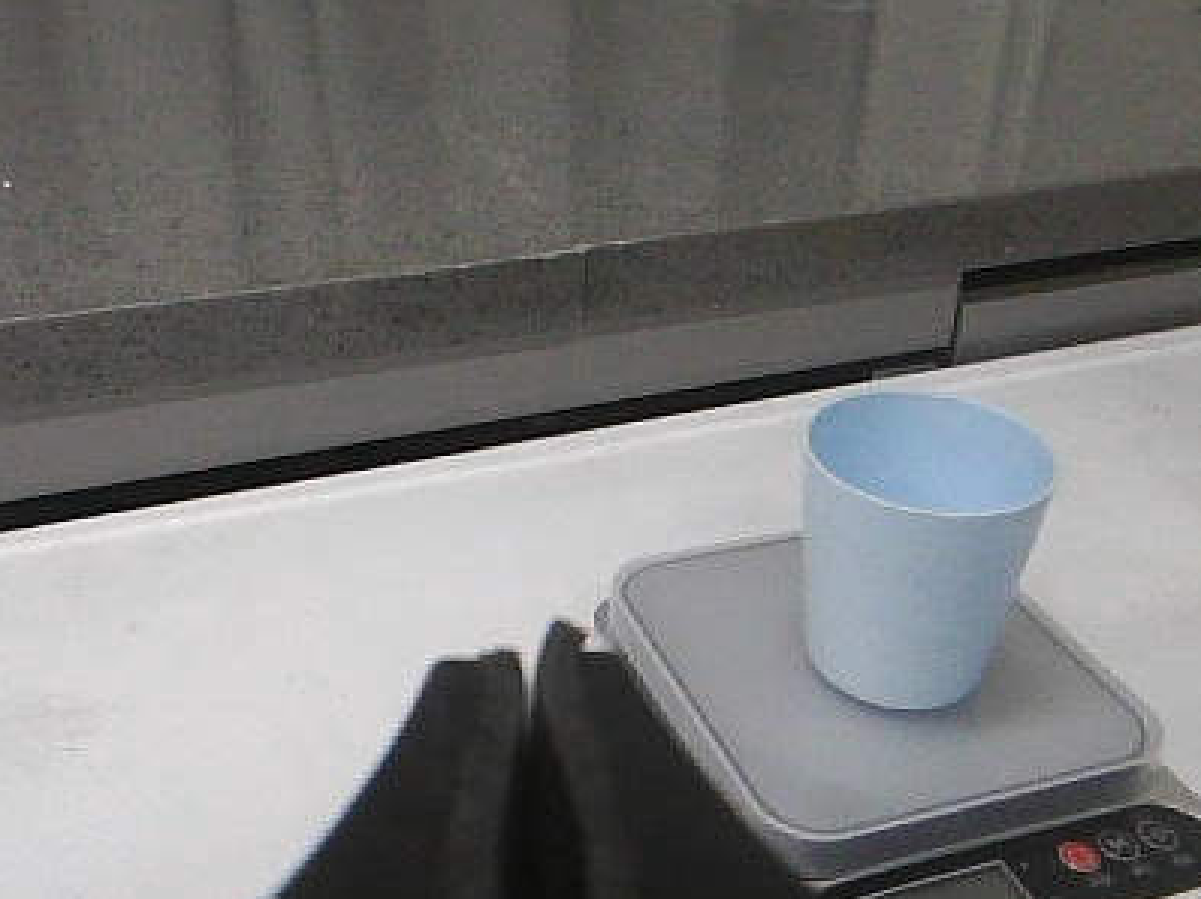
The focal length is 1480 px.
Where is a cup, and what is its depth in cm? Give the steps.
Location: (949, 475)
Edges: (913, 706), (934, 393)
Size in pixels = sqrt((934 - 913)**2 + (706 - 393)**2) = 314 px
Actual size ~ 10.1 cm
Distance = focal length * actual size / size in pixels = 1480 * 10.1 / 314 = 47.6 cm
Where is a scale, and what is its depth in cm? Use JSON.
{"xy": [1009, 840], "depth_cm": 44.8}
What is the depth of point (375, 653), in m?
0.56
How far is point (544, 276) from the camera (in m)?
0.65
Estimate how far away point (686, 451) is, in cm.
68.9
